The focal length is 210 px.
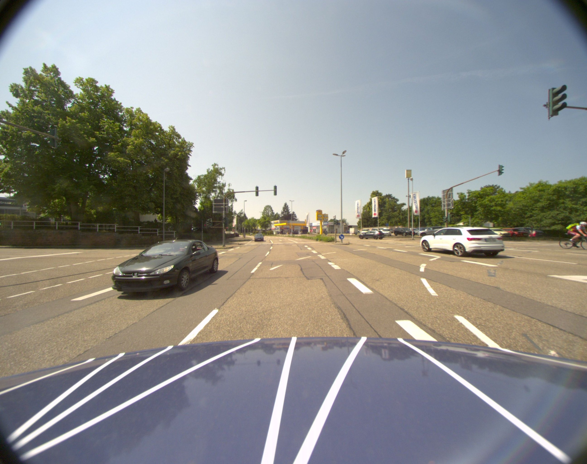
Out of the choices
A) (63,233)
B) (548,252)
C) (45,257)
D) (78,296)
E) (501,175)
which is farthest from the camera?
(63,233)

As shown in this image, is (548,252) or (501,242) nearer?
(501,242)

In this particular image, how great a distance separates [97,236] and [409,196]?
167 ft

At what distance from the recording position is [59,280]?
7.69 m

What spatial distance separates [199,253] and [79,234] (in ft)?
83.2

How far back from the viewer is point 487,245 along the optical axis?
369 inches

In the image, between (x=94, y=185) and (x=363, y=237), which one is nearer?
(x=94, y=185)

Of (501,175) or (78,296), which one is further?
(501,175)

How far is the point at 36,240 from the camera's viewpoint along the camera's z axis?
71.2ft

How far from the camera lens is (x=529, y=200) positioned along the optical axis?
30586mm

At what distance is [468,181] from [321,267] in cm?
2161

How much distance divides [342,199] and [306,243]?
752 centimetres

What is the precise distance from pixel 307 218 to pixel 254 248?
2142 inches

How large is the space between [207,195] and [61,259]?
27806mm

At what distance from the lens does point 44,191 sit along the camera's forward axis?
876 inches

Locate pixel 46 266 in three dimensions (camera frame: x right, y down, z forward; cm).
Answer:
(-1303, 168, 1082)

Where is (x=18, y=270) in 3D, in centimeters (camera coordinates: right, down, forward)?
(-1283, 169, 955)

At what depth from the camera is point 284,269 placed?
360 inches

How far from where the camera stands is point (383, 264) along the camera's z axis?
379 inches

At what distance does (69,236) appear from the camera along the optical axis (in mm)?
22541

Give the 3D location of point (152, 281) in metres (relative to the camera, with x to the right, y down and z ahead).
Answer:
(-3.40, 1.13, 4.92)

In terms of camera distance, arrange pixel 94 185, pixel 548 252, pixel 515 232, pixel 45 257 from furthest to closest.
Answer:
pixel 515 232, pixel 94 185, pixel 45 257, pixel 548 252

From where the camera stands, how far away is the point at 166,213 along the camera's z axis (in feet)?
120
